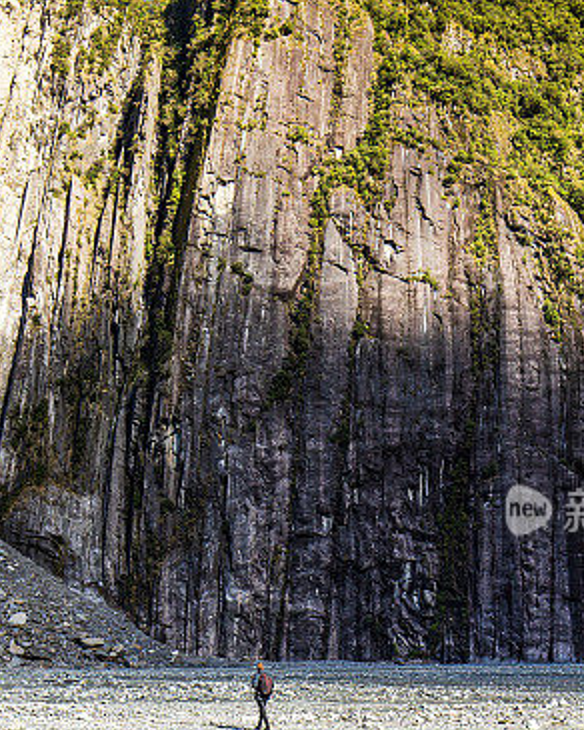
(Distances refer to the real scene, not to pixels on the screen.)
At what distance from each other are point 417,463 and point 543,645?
9.95 m

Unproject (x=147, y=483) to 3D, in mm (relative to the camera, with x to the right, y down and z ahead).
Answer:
(-6834, 5572, 41501)

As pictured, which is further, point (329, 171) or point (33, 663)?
point (329, 171)

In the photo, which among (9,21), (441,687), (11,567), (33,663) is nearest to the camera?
(441,687)

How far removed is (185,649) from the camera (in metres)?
37.4

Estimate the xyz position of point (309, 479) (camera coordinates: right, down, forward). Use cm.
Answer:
(77, 534, 4133)

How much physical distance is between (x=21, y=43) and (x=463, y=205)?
2725 centimetres

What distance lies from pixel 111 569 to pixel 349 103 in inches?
1142

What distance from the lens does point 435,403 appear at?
1720 inches

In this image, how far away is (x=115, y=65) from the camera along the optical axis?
55453 mm

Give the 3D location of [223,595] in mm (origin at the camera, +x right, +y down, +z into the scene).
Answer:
(-3037, 10142, 38404)

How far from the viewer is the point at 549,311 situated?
4728 cm

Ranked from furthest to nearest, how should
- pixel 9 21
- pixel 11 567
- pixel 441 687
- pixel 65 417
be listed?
pixel 9 21 → pixel 65 417 → pixel 11 567 → pixel 441 687

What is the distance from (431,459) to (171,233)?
59.2ft

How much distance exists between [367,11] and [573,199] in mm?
16525

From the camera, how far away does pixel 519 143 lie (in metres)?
55.4

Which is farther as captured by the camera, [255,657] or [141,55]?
[141,55]

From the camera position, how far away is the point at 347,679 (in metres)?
27.5

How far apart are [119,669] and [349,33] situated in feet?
130

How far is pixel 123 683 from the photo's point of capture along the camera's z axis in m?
23.7

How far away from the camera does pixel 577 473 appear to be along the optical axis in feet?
143

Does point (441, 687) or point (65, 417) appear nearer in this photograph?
point (441, 687)

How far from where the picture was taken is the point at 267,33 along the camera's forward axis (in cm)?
5340
